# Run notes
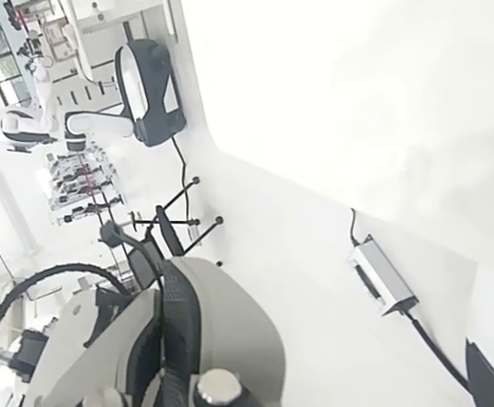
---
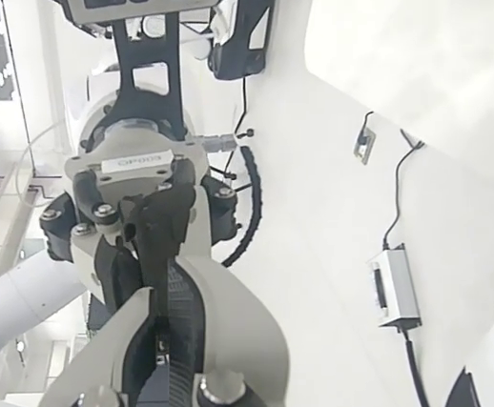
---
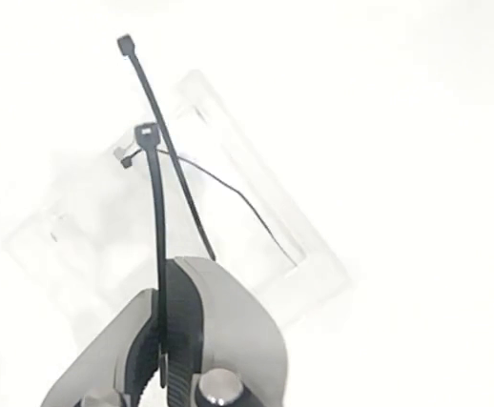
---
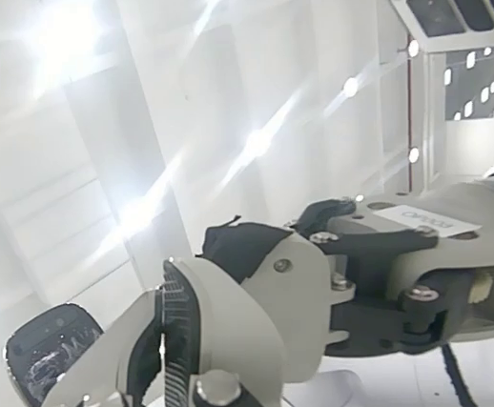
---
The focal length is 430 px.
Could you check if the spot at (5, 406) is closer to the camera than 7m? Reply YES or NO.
YES
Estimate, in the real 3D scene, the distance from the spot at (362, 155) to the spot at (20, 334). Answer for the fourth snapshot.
7.29m
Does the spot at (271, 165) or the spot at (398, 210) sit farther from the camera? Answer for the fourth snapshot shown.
The spot at (271, 165)
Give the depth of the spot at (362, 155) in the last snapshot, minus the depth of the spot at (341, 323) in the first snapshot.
5.45m
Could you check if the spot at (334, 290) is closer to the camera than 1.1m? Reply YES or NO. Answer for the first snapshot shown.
NO
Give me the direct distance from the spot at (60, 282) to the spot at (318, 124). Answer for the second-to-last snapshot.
0.14m
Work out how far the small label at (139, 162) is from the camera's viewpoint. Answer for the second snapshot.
0.20m
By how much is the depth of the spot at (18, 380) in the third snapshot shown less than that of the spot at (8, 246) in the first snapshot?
6.30m
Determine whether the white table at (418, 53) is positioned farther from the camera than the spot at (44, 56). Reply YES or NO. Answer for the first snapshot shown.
NO
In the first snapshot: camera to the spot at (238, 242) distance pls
3.08m
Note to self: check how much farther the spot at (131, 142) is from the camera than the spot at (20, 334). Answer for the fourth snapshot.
4.50m
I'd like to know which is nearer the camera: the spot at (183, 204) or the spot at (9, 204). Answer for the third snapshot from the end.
The spot at (183, 204)
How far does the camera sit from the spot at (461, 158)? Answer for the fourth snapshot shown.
7.74m
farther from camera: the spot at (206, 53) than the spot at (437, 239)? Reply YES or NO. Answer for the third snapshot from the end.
YES
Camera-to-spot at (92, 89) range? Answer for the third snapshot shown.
0.18m
